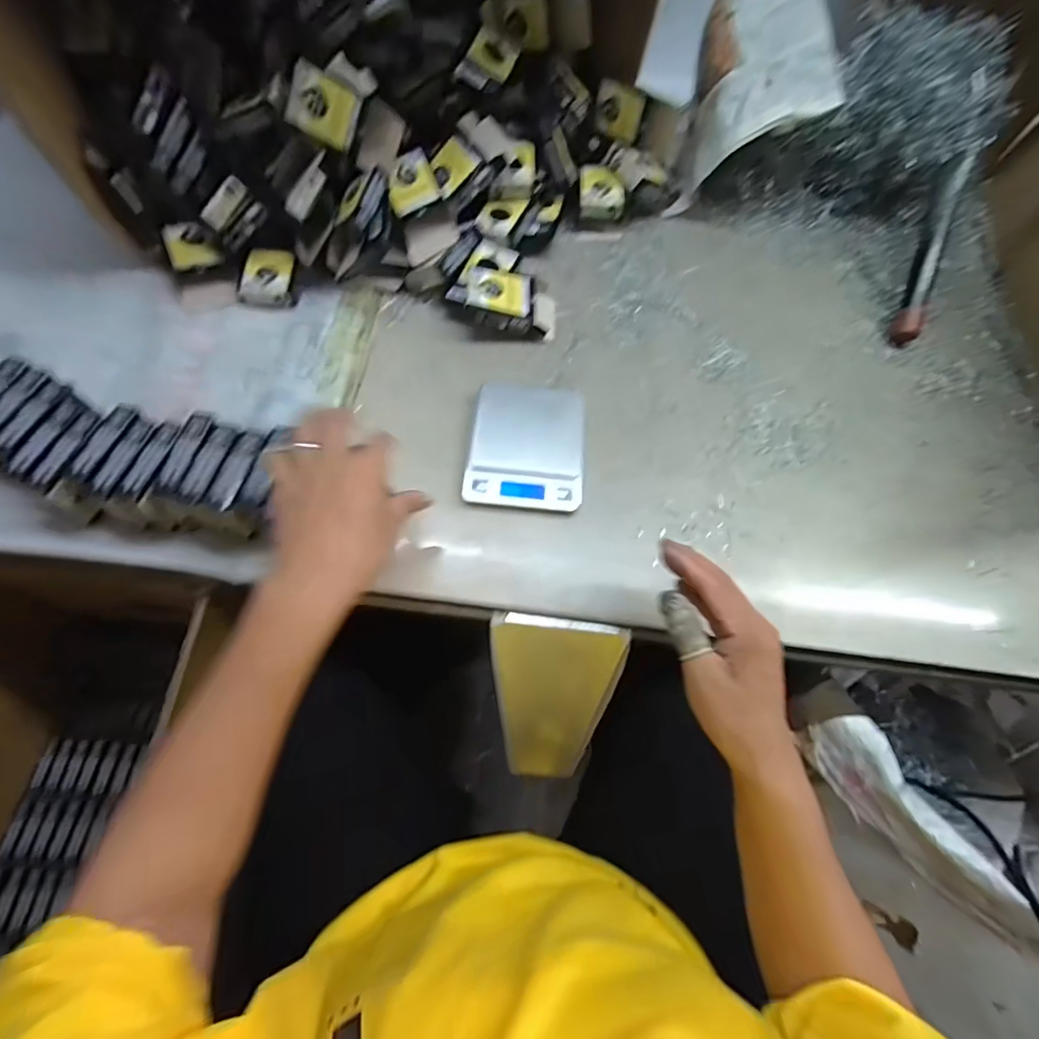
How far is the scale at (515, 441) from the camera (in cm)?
46.8
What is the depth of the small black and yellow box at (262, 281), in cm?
52.2
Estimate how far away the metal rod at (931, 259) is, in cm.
54.3
